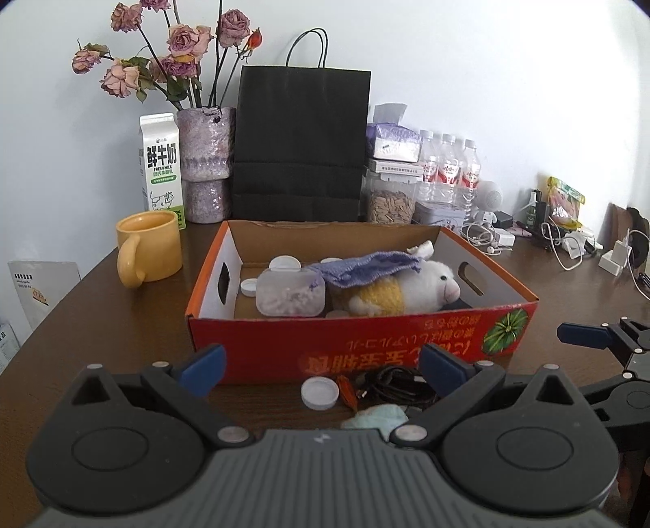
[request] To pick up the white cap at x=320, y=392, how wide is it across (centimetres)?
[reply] Approx. 3 centimetres
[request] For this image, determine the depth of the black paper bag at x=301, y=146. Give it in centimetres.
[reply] Approx. 54 centimetres
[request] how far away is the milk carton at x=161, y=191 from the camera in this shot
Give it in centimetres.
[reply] Approx. 49 centimetres
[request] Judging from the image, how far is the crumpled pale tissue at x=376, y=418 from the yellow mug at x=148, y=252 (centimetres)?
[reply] Approx. 34 centimetres
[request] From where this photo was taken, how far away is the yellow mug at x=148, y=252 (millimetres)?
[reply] Approx. 347 millimetres
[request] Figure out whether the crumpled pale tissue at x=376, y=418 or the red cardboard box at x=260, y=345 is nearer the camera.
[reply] The crumpled pale tissue
